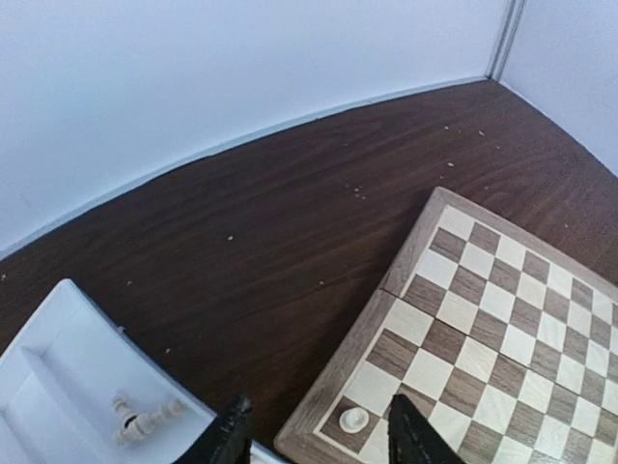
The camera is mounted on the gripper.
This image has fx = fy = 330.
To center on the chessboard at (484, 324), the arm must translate right.
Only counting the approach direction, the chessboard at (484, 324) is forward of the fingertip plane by 12.4 centimetres.
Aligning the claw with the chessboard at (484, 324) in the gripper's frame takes 13.2 centimetres right and 7.1 centimetres down.
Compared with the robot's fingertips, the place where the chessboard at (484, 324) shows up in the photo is higher.
